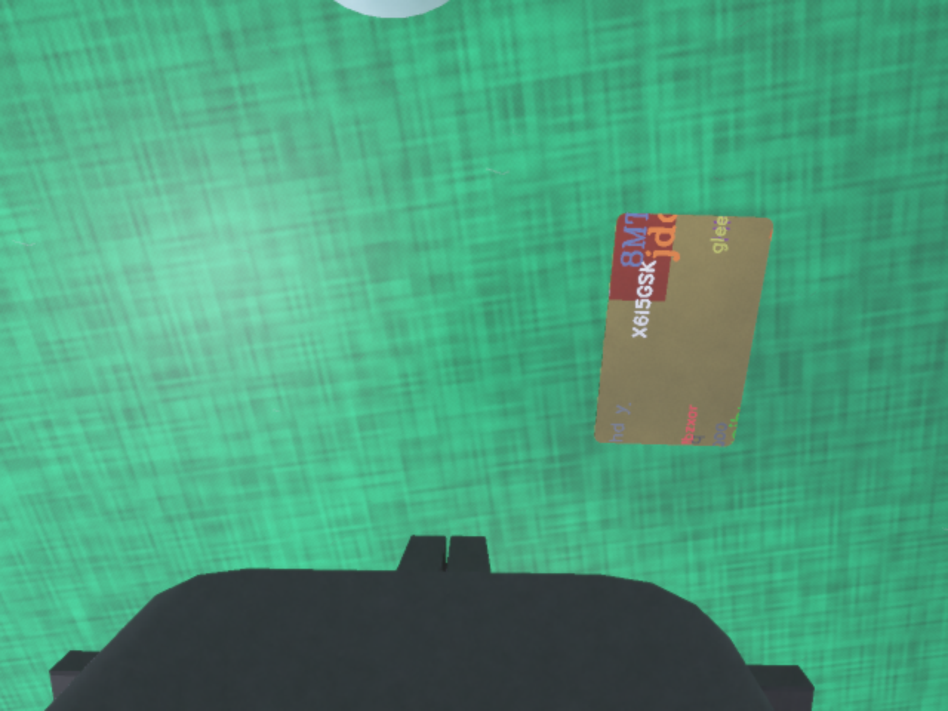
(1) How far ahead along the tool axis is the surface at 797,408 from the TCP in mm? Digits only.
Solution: 76
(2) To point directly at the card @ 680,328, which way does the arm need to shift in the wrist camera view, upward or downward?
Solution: up
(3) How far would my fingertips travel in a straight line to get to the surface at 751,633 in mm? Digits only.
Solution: 174
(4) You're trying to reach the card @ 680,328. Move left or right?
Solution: right
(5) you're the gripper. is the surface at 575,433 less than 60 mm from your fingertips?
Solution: No.
